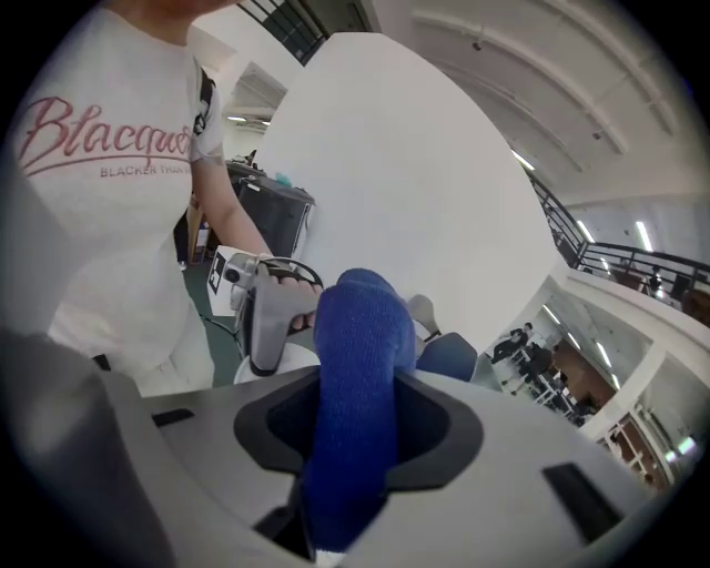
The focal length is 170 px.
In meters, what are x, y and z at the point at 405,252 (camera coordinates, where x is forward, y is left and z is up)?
(1.612, -0.464, 0.307)

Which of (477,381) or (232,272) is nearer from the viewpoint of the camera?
(232,272)

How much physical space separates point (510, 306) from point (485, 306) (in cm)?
31.1

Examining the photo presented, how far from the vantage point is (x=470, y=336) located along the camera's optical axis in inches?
63.60

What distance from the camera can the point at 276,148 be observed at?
1.628m

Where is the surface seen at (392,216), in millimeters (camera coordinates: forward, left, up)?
(1543, -324, 645)

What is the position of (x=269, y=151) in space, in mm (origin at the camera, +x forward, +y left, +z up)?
(1668, 1151, 1696)

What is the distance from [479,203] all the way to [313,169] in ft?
5.681

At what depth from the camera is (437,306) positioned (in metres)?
1.653

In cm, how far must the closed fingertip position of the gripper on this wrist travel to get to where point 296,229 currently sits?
153.2

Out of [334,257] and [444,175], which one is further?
[334,257]

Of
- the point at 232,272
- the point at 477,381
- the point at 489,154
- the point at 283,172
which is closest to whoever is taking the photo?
the point at 232,272

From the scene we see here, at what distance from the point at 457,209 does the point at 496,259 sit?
2.040ft

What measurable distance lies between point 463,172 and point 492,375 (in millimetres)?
3901

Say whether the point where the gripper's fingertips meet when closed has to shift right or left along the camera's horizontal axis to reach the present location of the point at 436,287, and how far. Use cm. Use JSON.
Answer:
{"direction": "right", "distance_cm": 79.8}

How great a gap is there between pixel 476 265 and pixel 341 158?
5.705ft

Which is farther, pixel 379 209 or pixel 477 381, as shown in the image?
pixel 477 381

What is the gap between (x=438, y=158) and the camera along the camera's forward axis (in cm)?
125.1

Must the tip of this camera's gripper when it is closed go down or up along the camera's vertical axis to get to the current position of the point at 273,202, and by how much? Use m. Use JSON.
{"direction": "up", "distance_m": 0.674}

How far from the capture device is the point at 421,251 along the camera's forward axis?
156.4 centimetres

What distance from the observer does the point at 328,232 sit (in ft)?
5.796

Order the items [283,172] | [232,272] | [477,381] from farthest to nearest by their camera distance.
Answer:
[477,381], [283,172], [232,272]

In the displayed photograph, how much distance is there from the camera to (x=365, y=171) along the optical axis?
1.469 metres

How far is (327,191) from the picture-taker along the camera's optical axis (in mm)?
1633

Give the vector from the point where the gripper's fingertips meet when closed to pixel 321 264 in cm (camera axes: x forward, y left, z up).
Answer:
(179.5, 42.7, 27.0)

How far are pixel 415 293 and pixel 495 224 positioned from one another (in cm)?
104.8

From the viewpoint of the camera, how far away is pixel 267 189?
42.29 inches
